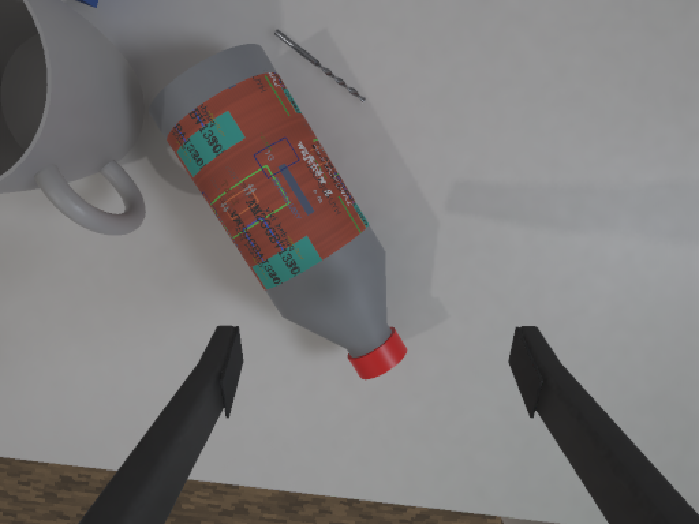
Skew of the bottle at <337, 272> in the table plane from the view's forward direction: 35°
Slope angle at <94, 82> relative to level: 88°
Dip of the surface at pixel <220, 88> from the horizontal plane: 15°
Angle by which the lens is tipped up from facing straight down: 10°
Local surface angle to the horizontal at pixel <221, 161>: 16°
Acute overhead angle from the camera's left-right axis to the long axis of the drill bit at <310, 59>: 37°
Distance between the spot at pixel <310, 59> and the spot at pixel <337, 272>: 4.8 inches
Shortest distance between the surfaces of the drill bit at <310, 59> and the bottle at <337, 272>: 0.8 inches
